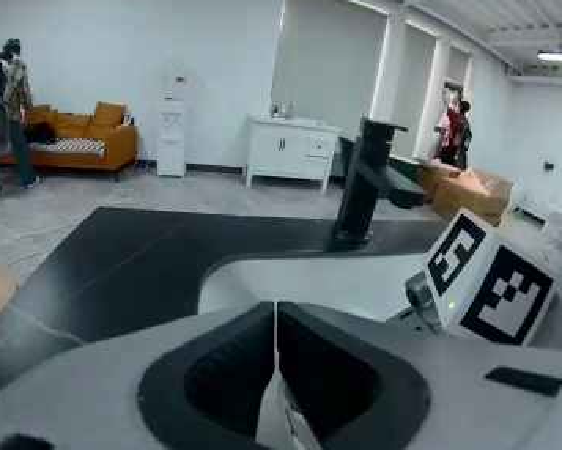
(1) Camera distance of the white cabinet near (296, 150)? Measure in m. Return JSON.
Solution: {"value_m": 2.47}
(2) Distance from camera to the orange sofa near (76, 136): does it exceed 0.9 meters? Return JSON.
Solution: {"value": true}
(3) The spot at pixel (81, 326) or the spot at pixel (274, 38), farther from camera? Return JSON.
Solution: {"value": "spot at pixel (274, 38)"}
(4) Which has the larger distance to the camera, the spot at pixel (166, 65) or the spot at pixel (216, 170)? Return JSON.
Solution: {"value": "spot at pixel (216, 170)"}
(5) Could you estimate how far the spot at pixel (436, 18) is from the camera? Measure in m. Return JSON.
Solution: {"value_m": 2.26}
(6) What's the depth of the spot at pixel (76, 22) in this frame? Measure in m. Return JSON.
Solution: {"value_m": 1.53}
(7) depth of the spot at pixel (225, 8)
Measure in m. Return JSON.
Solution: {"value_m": 1.92}
